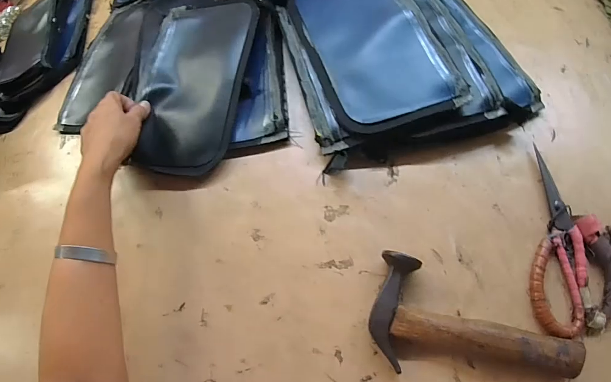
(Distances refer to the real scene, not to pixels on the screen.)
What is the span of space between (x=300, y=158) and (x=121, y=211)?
196 millimetres

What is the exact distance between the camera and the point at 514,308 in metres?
0.28

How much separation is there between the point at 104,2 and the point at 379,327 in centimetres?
65.6

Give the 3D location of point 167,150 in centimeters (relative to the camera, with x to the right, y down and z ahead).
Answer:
(-14.2, -4.5, 36.9)

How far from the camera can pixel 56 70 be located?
1.547ft

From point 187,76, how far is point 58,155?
0.682 ft

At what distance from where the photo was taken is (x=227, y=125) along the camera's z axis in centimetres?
36.3

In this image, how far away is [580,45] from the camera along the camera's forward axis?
0.36 metres

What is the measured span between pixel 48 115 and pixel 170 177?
0.27 meters

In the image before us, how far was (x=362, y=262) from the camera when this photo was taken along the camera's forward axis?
1.021 feet

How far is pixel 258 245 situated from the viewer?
1.085 feet

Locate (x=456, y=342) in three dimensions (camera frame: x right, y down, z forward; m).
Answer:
(0.119, 0.115, 0.257)

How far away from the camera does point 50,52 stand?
0.46m

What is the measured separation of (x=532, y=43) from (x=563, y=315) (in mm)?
314

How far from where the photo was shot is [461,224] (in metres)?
0.31

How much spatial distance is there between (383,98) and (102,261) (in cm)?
27.8

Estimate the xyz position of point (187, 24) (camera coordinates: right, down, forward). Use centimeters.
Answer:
(-14.2, -20.9, 41.1)

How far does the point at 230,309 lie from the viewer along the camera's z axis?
0.31 meters
